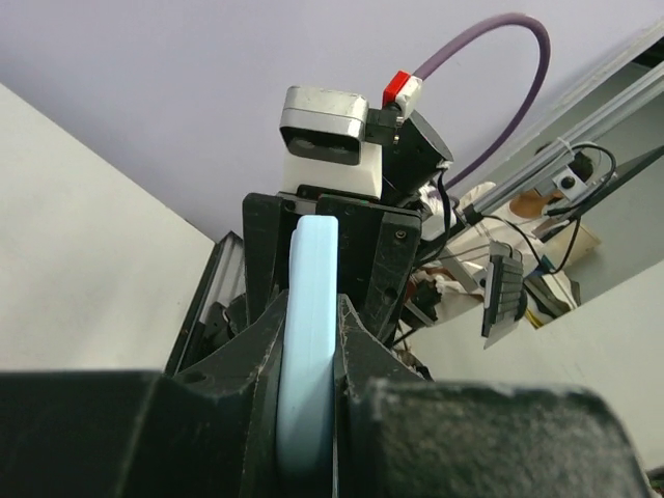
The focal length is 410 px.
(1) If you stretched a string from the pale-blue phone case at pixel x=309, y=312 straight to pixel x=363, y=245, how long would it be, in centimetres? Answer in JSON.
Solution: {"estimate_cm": 14.3}
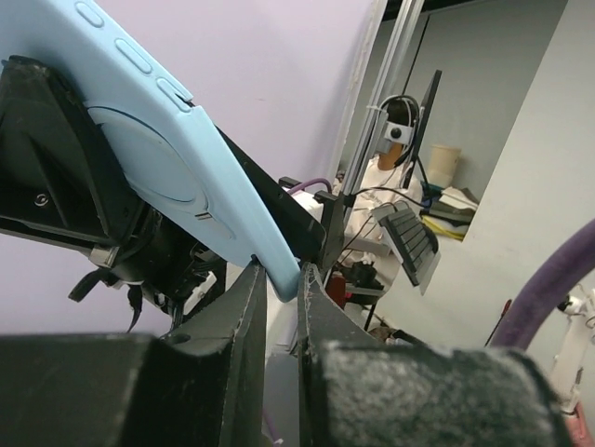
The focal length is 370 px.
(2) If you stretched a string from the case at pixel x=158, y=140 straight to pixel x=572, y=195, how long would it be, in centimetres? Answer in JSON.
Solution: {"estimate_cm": 247.1}
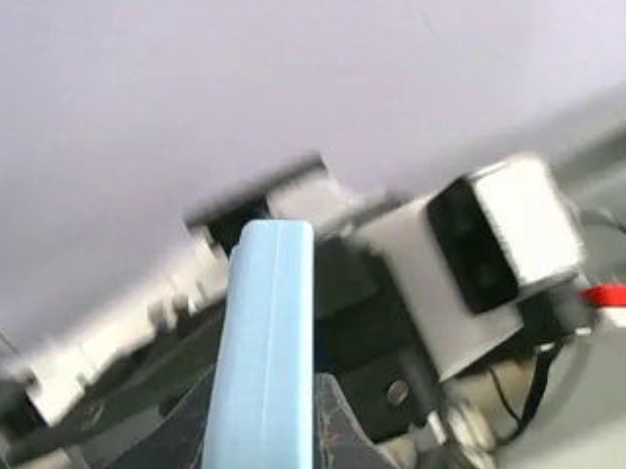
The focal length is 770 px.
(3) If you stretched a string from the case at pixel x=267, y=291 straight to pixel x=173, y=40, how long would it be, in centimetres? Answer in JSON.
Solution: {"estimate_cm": 66.1}
